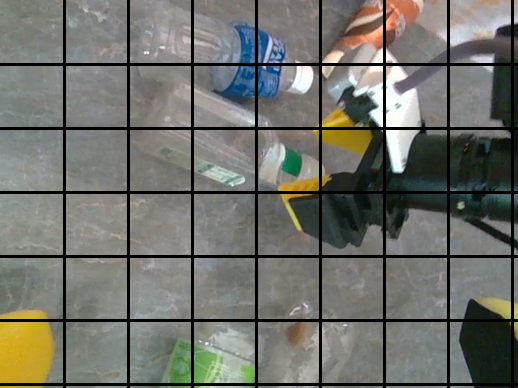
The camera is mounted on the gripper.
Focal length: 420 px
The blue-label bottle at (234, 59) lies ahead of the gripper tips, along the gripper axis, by 11.1 in.
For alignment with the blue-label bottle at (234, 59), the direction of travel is left.
